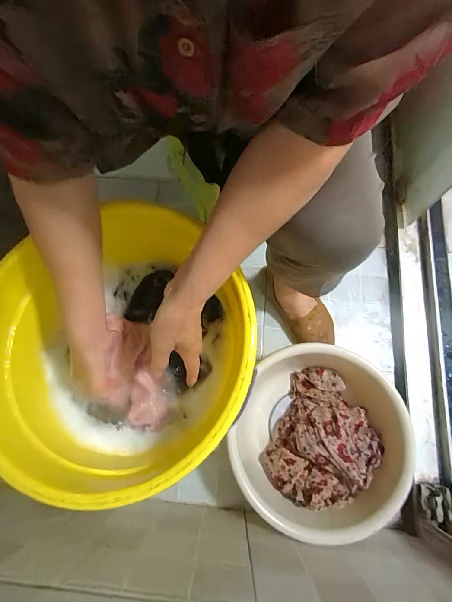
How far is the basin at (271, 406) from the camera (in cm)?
59.4
